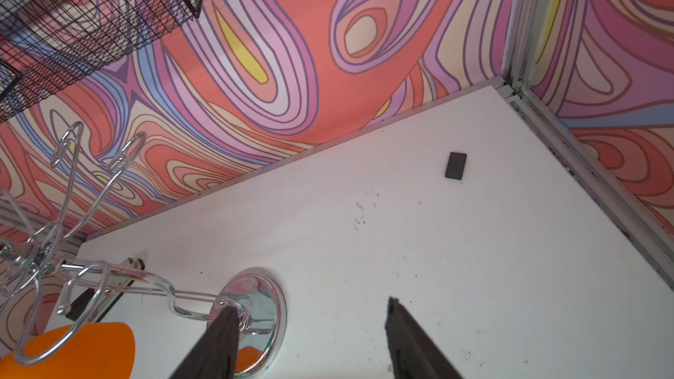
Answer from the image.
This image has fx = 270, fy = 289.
(1) how far is the hand from the small dark block at (456, 163) at the finger tips
Use millimetres. Roughly is fine. Don't use digits.
Solution: four hundred thirty-eight millimetres
